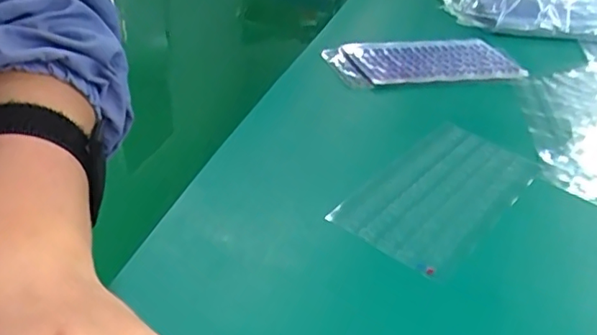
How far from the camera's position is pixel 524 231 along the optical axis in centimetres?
28.1

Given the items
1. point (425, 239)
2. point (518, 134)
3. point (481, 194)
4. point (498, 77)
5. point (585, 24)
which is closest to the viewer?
point (425, 239)

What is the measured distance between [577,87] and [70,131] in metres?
0.371

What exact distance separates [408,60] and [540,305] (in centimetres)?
23.1

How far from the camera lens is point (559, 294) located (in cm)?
25.2

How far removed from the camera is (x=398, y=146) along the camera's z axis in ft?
1.113

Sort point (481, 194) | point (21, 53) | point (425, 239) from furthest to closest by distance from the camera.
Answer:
point (481, 194) → point (425, 239) → point (21, 53)

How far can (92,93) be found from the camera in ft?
0.901

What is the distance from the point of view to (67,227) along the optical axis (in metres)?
0.199

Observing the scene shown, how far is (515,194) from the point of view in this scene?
30.2 cm

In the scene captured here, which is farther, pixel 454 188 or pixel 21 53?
pixel 454 188

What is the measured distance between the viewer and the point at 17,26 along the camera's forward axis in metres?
0.248

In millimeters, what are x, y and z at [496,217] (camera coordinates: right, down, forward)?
(102, 26, 287)

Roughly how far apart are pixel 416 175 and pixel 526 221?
62 mm

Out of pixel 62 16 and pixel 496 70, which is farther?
pixel 496 70

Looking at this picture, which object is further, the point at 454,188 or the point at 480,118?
the point at 480,118

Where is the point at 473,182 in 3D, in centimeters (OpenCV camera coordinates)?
(9.7, 0.9, 30.9)

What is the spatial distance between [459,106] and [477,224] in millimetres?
122

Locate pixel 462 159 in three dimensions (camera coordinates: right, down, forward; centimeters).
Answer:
(9.7, -0.5, 32.8)

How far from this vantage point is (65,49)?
0.832 ft

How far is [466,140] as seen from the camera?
0.346 metres

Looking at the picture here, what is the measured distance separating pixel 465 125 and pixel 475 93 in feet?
0.170
